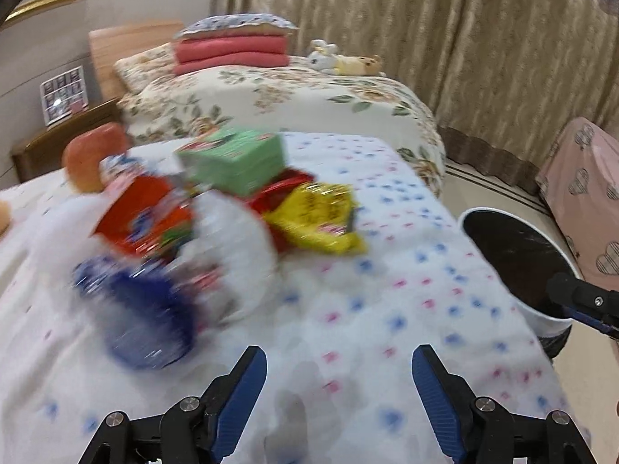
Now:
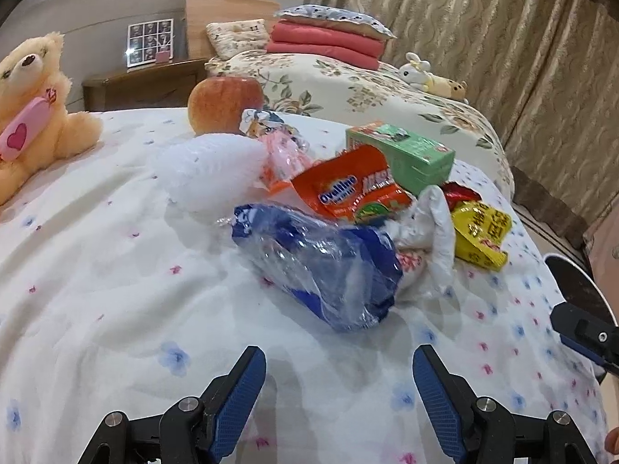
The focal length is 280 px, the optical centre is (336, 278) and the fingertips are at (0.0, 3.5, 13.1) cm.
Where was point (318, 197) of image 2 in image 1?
[124, 241]
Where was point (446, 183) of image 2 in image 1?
[280, 172]
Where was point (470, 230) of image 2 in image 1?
[304, 218]
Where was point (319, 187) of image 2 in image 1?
[122, 232]
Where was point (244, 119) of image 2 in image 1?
[101, 170]
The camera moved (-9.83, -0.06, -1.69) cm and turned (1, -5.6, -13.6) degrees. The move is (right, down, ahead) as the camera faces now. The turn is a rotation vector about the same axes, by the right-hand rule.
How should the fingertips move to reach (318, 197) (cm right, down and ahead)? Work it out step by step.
Match in image 1: (124, 241)
Lens distortion: too large to triangulate
Depth: about 16.4 cm
Right of the camera: about -1.1 cm
Down from the camera: about -4.9 cm
Offset = (right, down, depth) - fingertips = (-1.1, -4.9, 16.4) - (0.0, 3.5, 13.1) = (-1.1, -8.4, 3.3) cm
Would the fingertips close on that exact spot? no
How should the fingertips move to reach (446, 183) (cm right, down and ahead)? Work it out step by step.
Match in image 1: (280, 172)
Lens distortion: too large to triangulate
Depth: about 21.6 cm
Right of the camera: about 9.3 cm
Down from the camera: about -8.1 cm
Offset = (right, down, depth) - fingertips = (9.3, -8.1, 21.6) - (0.0, 3.5, 13.1) = (9.3, -11.6, 8.5) cm
Would the fingertips close on that exact spot? no
